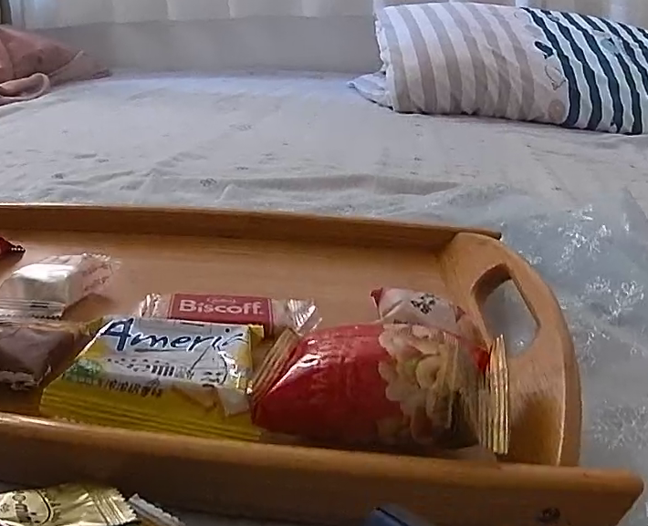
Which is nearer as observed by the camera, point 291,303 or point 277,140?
point 291,303

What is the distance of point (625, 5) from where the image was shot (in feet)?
4.88

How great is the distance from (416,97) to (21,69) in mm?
855

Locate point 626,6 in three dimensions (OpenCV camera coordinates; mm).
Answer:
(776, -634, 1487)

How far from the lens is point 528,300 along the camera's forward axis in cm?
30.2

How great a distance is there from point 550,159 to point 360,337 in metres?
0.69

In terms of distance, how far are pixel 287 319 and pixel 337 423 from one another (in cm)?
9.9

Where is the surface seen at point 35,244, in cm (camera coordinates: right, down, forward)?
(-18.2, -1.4, 40.5)

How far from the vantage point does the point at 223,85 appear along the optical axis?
138.5cm

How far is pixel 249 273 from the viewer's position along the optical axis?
1.237 feet

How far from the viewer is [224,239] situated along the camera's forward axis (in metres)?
0.43

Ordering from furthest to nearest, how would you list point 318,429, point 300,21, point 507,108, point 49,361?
point 300,21
point 507,108
point 49,361
point 318,429

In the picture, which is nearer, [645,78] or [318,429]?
[318,429]

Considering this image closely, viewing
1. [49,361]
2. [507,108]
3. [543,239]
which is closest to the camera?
[49,361]

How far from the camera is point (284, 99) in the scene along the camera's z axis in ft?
3.88

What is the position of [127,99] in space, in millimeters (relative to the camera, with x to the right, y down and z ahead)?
(-341, -299, 1164)

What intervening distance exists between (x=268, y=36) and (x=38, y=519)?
5.323ft

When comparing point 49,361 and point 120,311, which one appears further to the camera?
point 120,311

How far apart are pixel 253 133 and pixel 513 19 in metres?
0.70

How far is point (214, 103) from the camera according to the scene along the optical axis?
113.1 cm

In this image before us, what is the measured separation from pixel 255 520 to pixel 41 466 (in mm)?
71

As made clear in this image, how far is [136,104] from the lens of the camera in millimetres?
1098

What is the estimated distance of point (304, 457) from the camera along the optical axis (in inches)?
7.67
